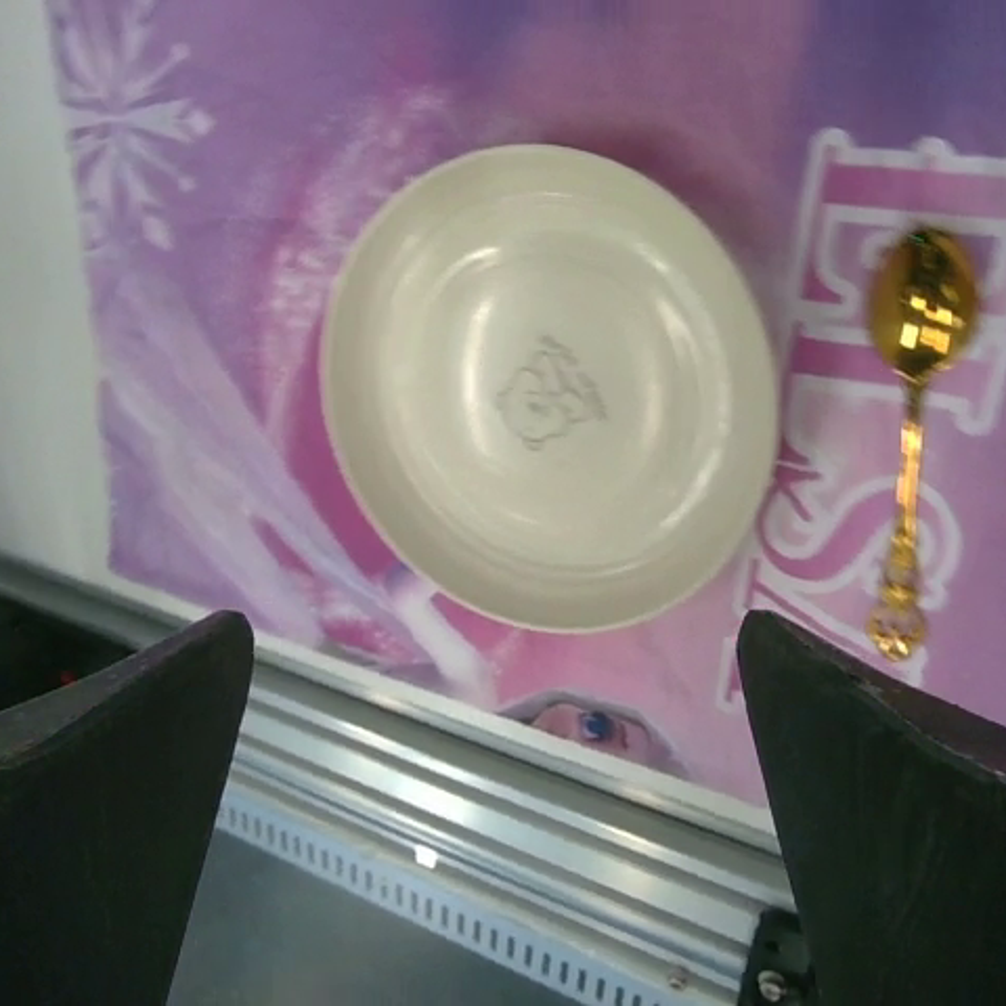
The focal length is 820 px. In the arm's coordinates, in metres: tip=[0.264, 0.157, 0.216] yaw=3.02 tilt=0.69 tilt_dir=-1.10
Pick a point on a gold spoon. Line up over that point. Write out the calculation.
Gold spoon: pixel (925, 298)
Going straight down, the gripper lands at: (710, 418)
Error right in the picture ≈ 0.069 m
Error up in the picture ≈ 0.050 m
Picture right, in the arm's axes = (cos(yaw), sin(yaw)) = (cos(3.02), sin(3.02)) = (-0.993, 0.121)
Picture up, in the arm's axes = (-sin(yaw), cos(yaw)) = (-0.121, -0.993)
Move = error right · picture right + error up · picture up = 0.069 · (-0.993, 0.121) + 0.050 · (-0.121, -0.993) = (-0.075, -0.041) m
Goal = tip + move = (0.264, 0.157) + (-0.075, -0.041) = (0.189, 0.116) m
Length of the move = √((-0.075)² + (-0.041)²) = 0.085 m
Already lined up (within 0.02 m)? 0.085 ≥ 0.02, so no
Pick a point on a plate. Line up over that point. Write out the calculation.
Plate: pixel (552, 409)
Going straight down, the gripper lands at: (710, 418)
Error right in the picture ≈ -0.067 m
Error up in the picture ≈ -0.002 m
Picture right, in the arm's axes = (cos(yaw), sin(yaw)) = (cos(3.02), sin(3.02)) = (-0.993, 0.121)
Picture up, in the arm's axes = (-sin(yaw), cos(yaw)) = (-0.121, -0.993)
Move = error right · picture right + error up · picture up = -0.067 · (-0.993, 0.121) + (-0.002) · (-0.121, -0.993) = (0.067, -0.006) m
Goal = tip + move = (0.264, 0.157) + (0.067, -0.006) = (0.331, 0.151) m
Length of the move = √(0.067² + (-0.006)²) = 0.067 m
Already lined up (within 0.02 m)? 0.067 ≥ 0.02, so no
